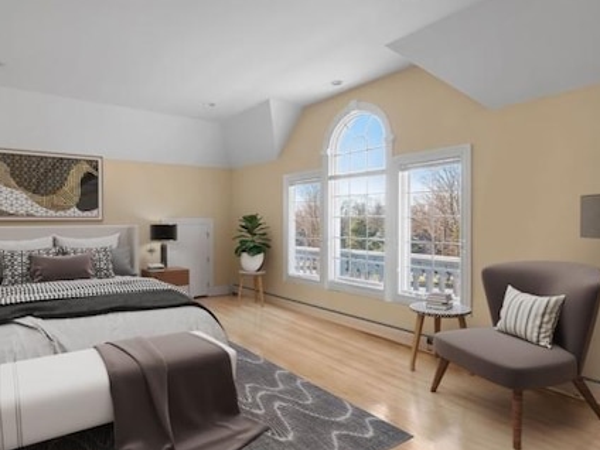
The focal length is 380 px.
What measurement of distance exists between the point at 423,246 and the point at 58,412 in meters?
3.43

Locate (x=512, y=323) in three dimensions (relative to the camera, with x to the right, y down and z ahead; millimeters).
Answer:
(1422, 674, 2848)

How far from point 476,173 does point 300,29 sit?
1.96 metres

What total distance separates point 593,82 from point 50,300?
4.29m

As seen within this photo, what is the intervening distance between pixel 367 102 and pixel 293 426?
134 inches

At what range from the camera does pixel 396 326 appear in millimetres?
4131

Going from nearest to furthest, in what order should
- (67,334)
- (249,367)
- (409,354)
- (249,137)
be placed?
(67,334) → (249,367) → (409,354) → (249,137)

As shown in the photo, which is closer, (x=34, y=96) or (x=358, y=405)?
(x=358, y=405)

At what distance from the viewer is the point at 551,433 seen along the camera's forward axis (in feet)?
8.24

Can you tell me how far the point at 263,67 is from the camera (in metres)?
3.75

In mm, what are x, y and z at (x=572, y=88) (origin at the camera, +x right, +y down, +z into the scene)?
(1943, -996, 3108)

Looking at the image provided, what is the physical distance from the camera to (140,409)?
192cm

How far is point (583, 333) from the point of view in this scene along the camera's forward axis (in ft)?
8.57

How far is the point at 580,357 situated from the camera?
262 cm

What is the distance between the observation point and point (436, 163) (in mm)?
3903

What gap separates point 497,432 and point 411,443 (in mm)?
577

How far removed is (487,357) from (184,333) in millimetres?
1925

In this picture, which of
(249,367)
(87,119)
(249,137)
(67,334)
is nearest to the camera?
(67,334)

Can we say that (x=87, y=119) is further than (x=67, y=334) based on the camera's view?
Yes

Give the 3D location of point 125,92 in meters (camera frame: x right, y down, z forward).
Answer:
(-2.06, -1.56, 4.19)

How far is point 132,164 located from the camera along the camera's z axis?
520 centimetres

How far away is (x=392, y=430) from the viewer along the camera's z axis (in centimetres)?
238

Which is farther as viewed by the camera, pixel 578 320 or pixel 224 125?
pixel 224 125
